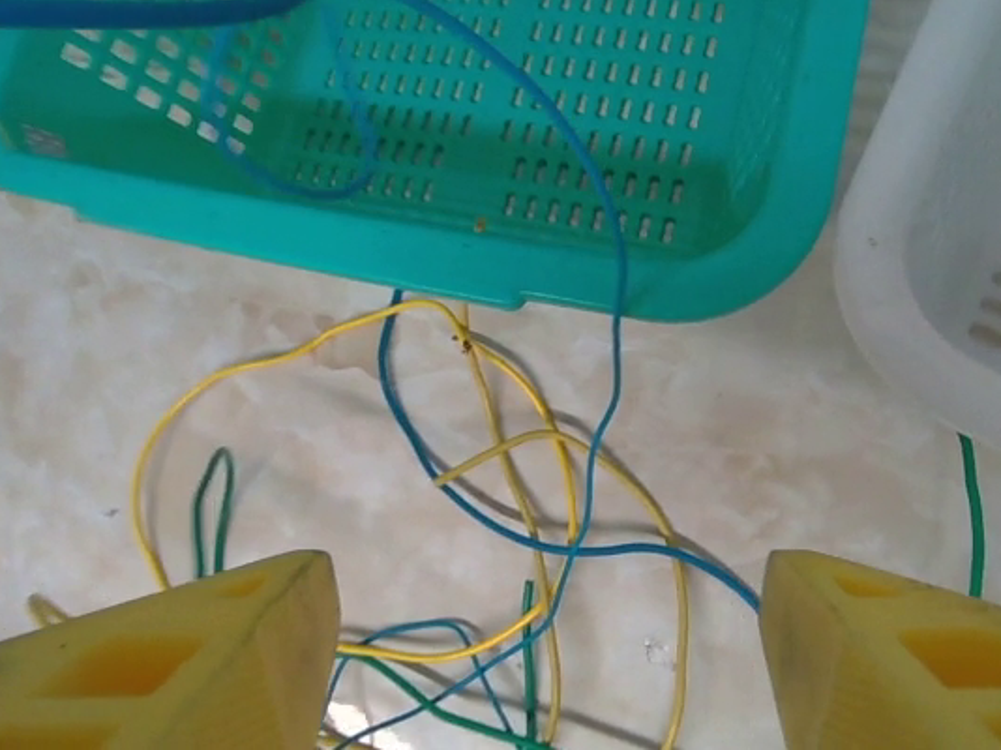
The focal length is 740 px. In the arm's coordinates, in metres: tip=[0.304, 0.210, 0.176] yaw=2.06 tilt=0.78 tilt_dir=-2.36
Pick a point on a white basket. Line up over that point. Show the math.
White basket: at (996, 225)
Going straight down, the gripper lands at: (680, 548)
Error right in the image ≈ 0.108 m
Error up in the image ≈ 0.100 m
Image right, in the arm's axes = (cos(yaw), sin(yaw)) = (cos(2.06), sin(2.06)) = (-0.470, 0.883)
Image up, in the arm's axes = (-sin(yaw), cos(yaw)) = (-0.883, -0.470)
Move = error right × image right + error up × image up = 0.108 × (-0.470, 0.883) + 0.100 × (-0.883, -0.470) = (-0.139, 0.048) m
Target = tip + move = (0.304, 0.210) + (-0.139, 0.048) = (0.165, 0.258) m
Length of the move = √((-0.139)² + 0.048²) = 0.147 m
Lined up before the move (within 0.02 m)? 0.147 ≥ 0.02, so no
